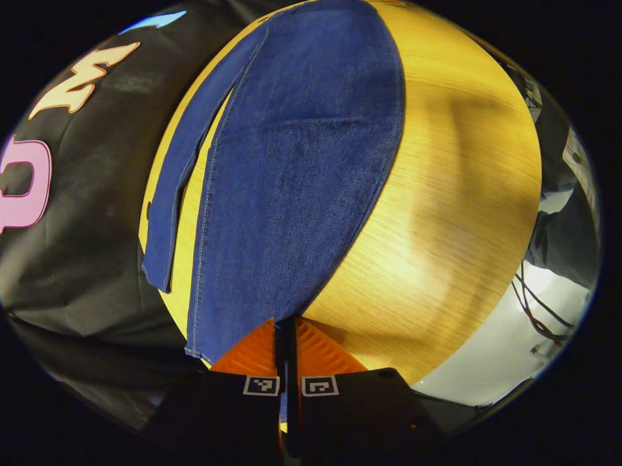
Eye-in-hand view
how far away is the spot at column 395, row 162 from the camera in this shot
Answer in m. 0.098
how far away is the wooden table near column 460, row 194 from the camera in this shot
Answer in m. 0.079
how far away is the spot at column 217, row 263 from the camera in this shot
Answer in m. 0.181
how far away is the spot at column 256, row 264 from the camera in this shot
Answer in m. 0.152
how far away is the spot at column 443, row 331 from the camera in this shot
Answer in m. 0.078
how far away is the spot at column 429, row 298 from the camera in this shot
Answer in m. 0.086
